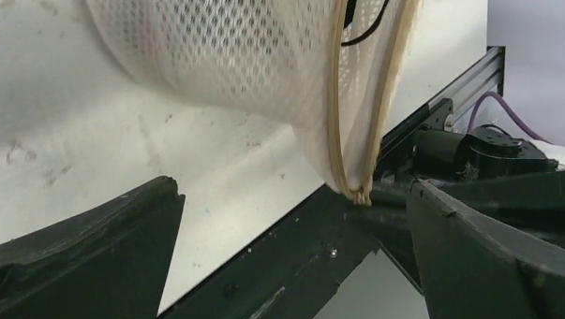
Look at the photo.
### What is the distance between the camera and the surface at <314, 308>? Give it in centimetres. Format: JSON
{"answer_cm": 43.3}

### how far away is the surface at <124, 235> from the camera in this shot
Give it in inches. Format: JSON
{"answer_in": 4.2}

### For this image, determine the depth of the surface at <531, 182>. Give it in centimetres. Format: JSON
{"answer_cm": 19.8}

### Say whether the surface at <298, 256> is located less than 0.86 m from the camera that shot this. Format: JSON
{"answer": true}

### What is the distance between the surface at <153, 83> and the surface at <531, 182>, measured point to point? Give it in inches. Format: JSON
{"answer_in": 8.5}

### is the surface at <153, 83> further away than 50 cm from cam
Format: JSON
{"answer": false}

